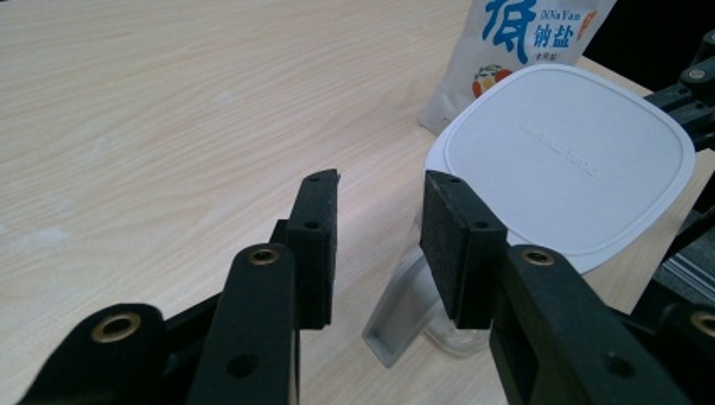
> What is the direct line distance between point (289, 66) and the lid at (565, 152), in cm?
roughly 30.3 centimetres
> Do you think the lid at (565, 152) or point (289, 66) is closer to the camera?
the lid at (565, 152)
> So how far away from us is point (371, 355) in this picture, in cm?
roughly 20.6 centimetres
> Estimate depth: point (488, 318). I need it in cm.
roughly 8.6 centimetres
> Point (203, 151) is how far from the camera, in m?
roughly 0.284 metres
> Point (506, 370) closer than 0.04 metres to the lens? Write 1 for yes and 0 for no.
0
